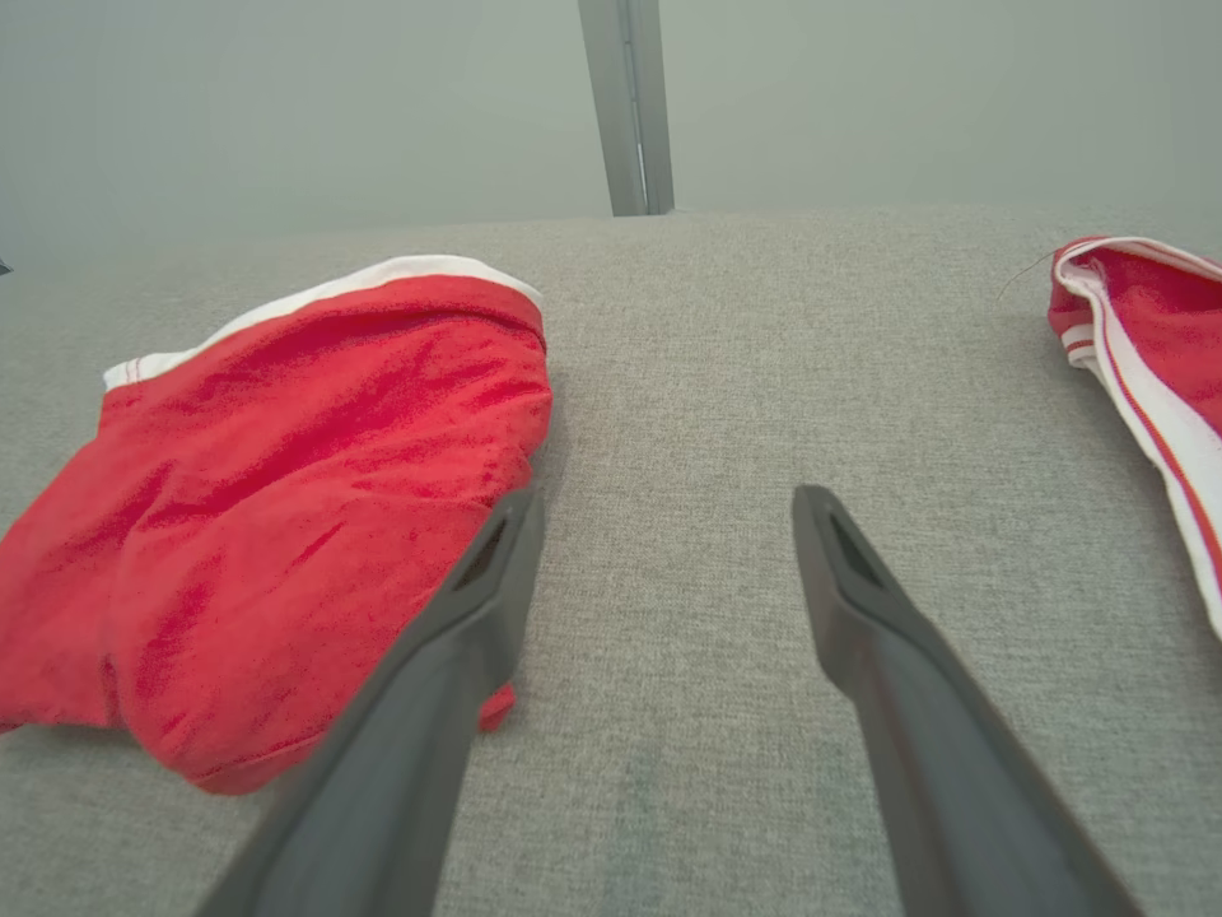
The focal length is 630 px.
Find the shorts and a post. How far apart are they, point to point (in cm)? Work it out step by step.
Shorts: at (264, 510), depth ~ 17.1 cm
Post: at (626, 103), depth ~ 63.5 cm
Gap across the image ~ 38.4 cm
Depth gap = 63.5 - 17.1 = 46.4 cm
Distance = sqrt(gap across the image**2 + depth gap**2) = sqrt(38.4**2 + 46.4**2) = 60.2 cm
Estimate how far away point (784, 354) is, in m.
0.26
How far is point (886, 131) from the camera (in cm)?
61.5
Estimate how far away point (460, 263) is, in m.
0.22
